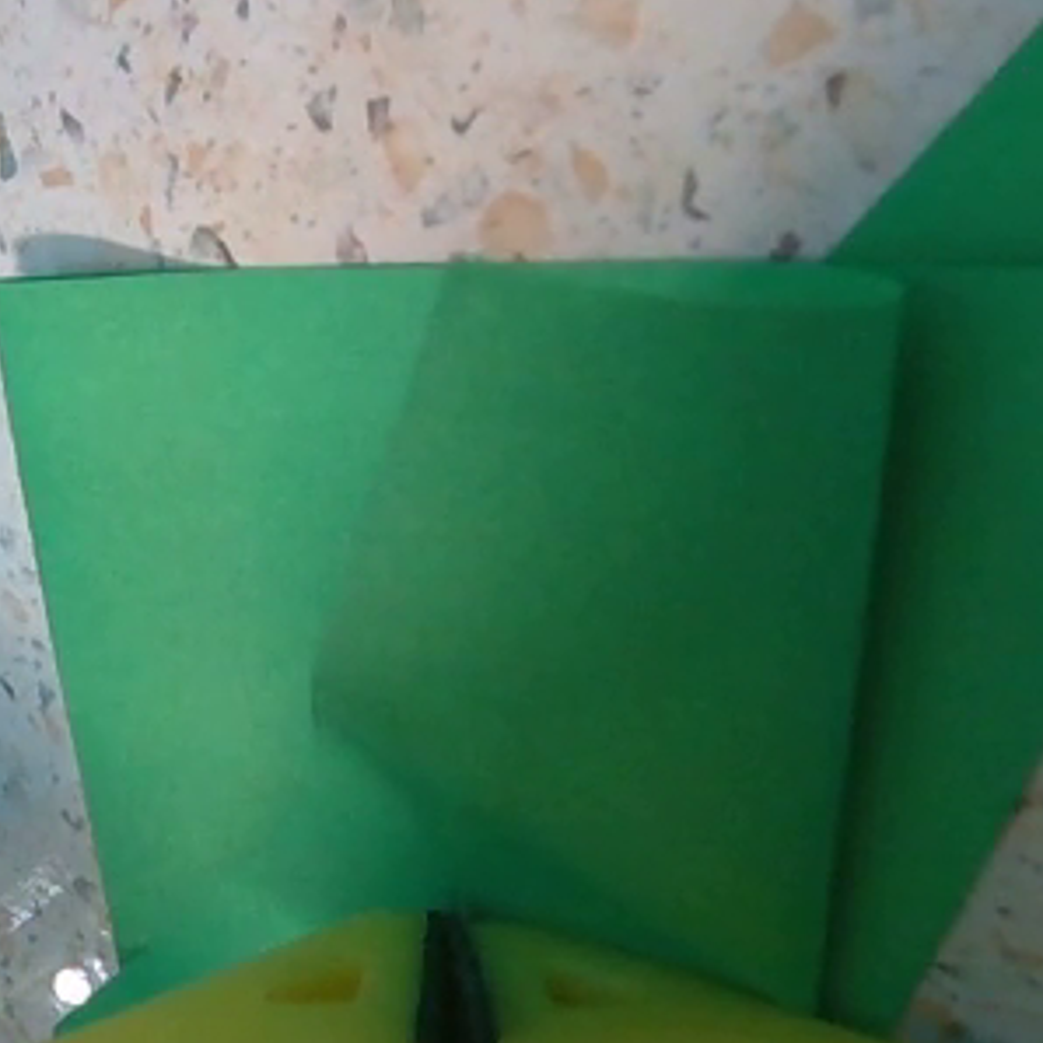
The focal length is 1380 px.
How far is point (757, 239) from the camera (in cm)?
6.6
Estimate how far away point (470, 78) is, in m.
0.073
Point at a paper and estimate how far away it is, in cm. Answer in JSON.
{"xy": [509, 589], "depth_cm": 7.7}
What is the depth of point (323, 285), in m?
0.082
